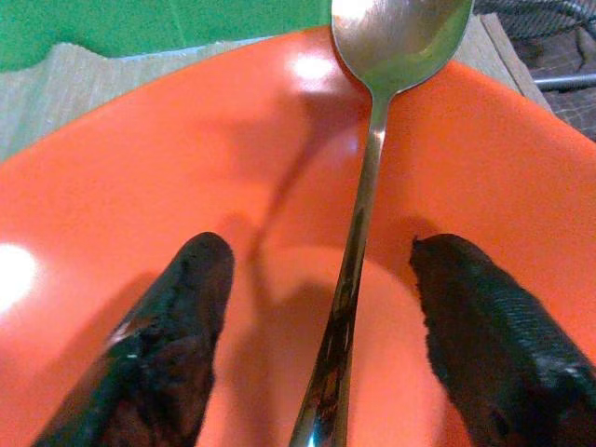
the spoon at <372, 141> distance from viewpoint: 4.9in
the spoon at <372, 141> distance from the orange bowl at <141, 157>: 3.0in
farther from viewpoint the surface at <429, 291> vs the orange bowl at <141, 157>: the orange bowl at <141, 157>
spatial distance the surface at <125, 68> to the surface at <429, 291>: 7.9in
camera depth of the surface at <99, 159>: 4.8in
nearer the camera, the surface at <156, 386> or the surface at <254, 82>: the surface at <156, 386>
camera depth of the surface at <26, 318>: 4.3in
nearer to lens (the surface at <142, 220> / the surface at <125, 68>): the surface at <142, 220>
